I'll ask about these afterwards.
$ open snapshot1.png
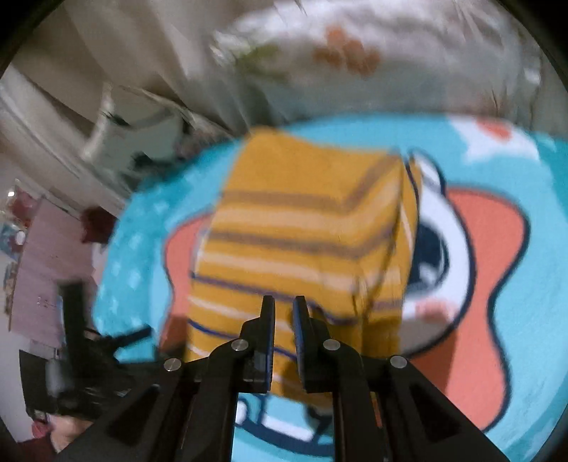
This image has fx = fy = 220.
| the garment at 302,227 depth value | 0.18 m. |
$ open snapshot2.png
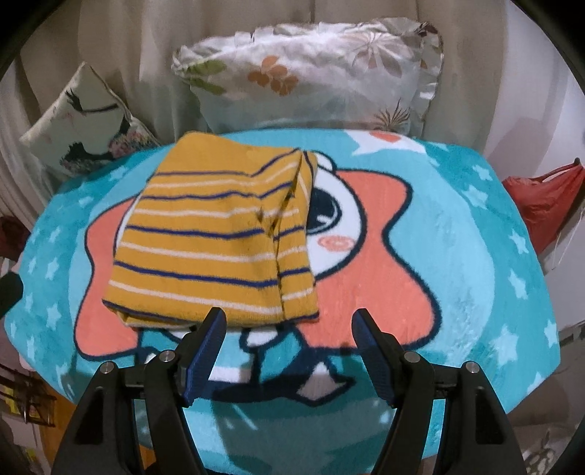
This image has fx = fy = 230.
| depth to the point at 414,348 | 0.17 m. |
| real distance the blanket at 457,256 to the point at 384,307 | 0.12 m. |
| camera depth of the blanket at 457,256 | 0.22 m. |
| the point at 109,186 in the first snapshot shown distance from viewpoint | 0.54 m. |
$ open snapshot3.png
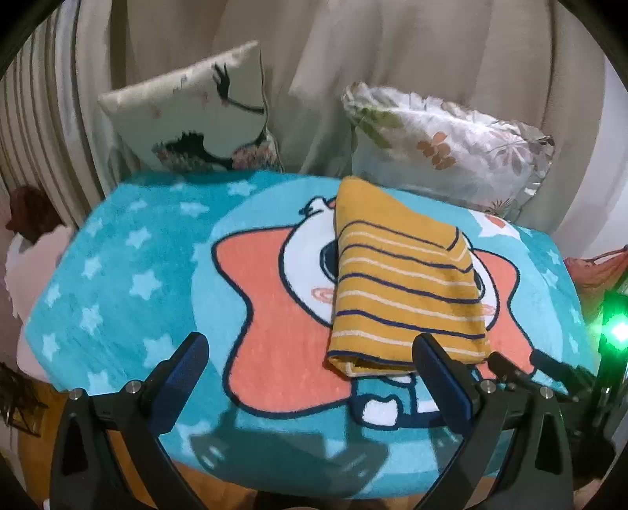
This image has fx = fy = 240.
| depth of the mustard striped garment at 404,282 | 0.26 m. |
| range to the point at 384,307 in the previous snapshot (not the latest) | 0.20 m. |
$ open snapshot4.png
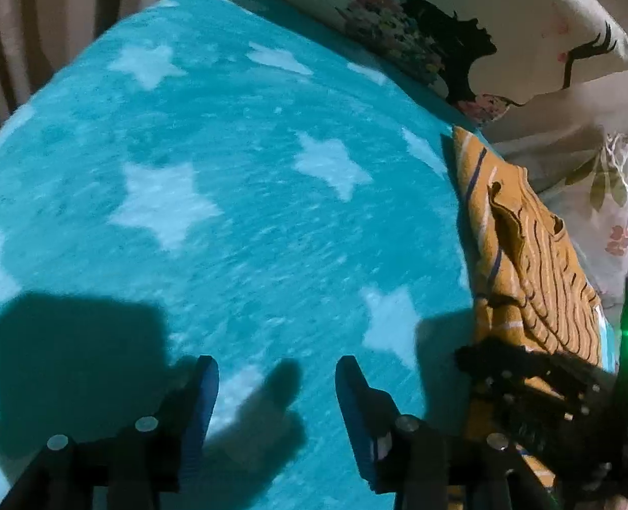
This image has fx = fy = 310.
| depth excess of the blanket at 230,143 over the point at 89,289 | 0.06 m. |
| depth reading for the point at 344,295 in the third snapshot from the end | 0.21 m. |
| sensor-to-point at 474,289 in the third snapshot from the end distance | 0.19 m. |
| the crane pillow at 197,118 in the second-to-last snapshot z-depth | 0.32 m. |
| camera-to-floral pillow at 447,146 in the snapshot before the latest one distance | 0.36 m. |
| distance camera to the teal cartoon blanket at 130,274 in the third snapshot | 0.29 m. |
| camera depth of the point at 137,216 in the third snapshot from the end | 0.20 m. |
